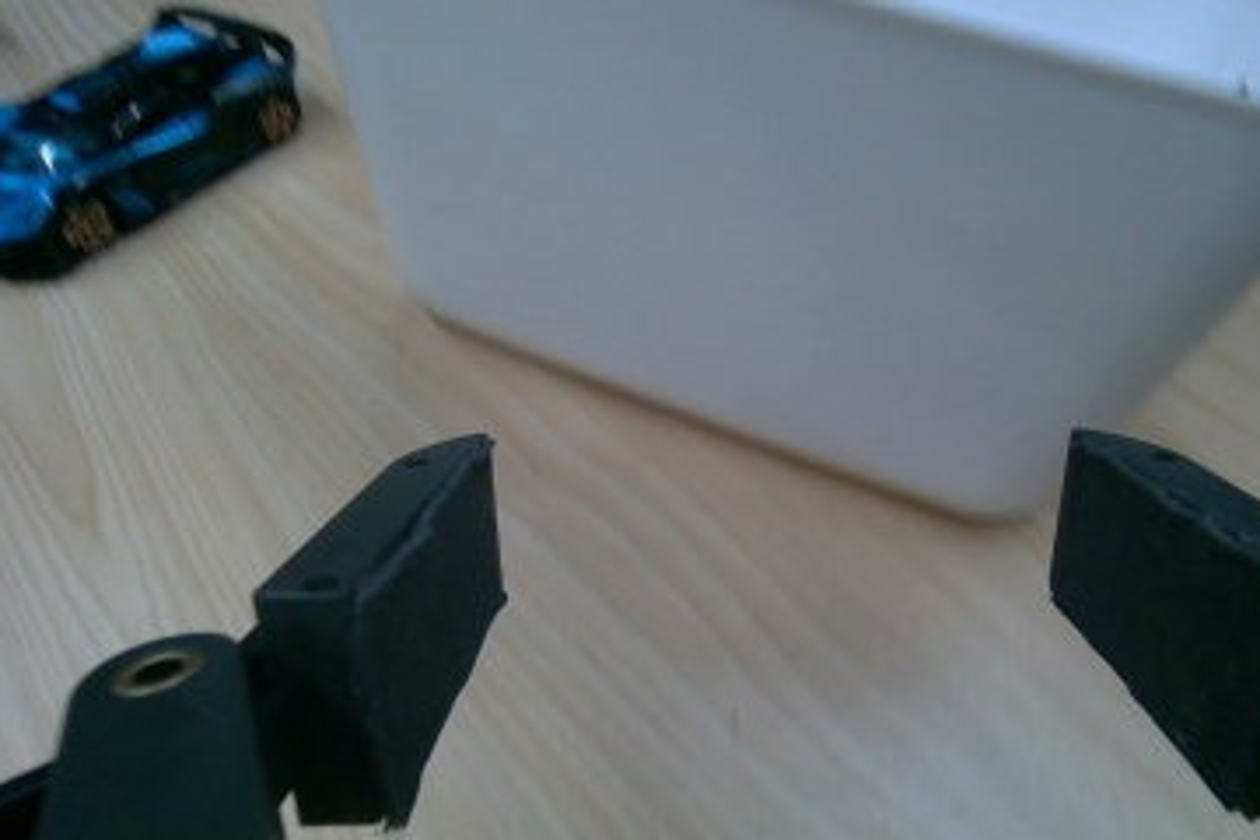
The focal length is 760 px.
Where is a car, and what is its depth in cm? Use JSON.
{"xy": [117, 134], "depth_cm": 27.7}
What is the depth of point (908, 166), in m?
0.167
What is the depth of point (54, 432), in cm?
22.7
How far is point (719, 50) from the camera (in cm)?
16.4
